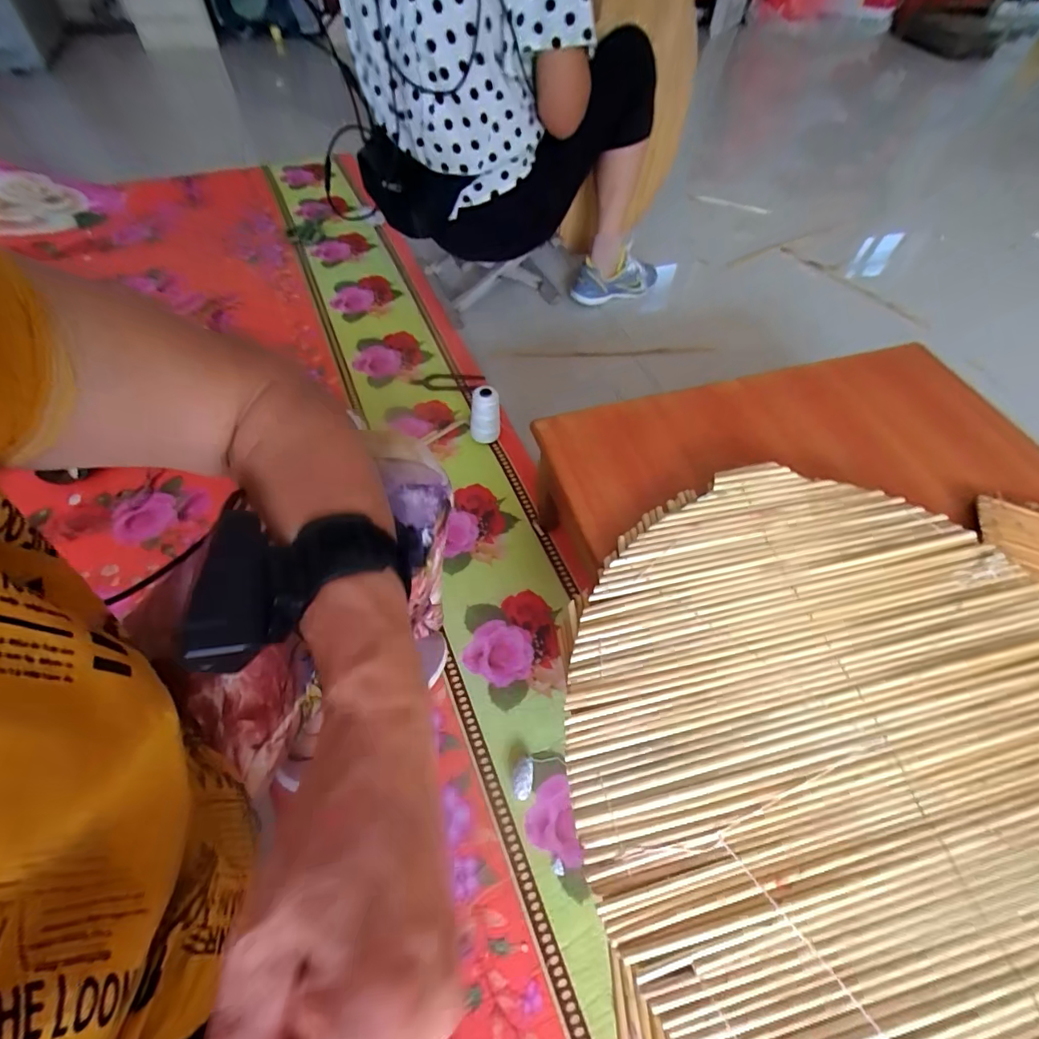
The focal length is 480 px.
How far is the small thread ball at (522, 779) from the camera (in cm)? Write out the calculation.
Edges: (523, 757), (523, 801)
Actual size ≈ 5.6 cm
Size in the image = 801 - 757 = 44 px
Distance from the camera = focal length × actual size / size in the image = 480 × 5.6 / 44 = 61.1 cm
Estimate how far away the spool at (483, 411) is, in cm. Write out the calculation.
Edges: (485, 385), (485, 444)
Actual size ≈ 11.0 cm
Size in the image = 444 - 385 = 59 px
Distance from the camera = focal length × actual size / size in the image = 480 × 11.0 / 59 = 89.5 cm
